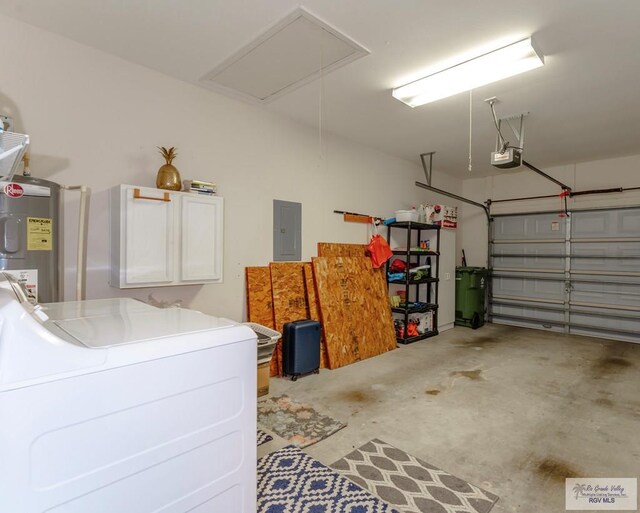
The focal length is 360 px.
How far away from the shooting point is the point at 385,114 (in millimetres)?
4062

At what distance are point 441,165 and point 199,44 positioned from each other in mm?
4804

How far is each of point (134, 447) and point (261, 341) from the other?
221 centimetres

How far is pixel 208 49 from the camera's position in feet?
9.14

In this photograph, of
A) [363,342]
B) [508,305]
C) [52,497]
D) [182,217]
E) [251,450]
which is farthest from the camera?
[508,305]

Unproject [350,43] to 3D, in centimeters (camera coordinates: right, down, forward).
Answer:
(23, -158, 264)

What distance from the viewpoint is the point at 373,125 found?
443 centimetres

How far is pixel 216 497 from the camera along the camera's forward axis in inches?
51.4

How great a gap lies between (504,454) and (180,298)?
2877mm

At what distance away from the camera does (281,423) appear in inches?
112

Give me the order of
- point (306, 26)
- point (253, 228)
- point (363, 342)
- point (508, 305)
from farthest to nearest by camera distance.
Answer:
point (508, 305)
point (363, 342)
point (253, 228)
point (306, 26)

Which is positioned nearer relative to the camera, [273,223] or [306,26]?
[306,26]

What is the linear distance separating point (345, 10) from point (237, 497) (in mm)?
2725

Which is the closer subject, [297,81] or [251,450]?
[251,450]

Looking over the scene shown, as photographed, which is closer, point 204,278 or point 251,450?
point 251,450

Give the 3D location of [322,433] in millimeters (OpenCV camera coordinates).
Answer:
(19, 1345, 2707)

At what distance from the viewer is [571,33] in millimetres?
2547

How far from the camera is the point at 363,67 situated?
3.02 m

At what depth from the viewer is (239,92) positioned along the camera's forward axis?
354 cm

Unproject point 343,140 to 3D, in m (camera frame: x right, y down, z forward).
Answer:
(0.33, -1.61, 4.95)

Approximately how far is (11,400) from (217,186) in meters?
2.93

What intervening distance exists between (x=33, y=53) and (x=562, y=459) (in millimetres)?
4644

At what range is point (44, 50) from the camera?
2580 mm
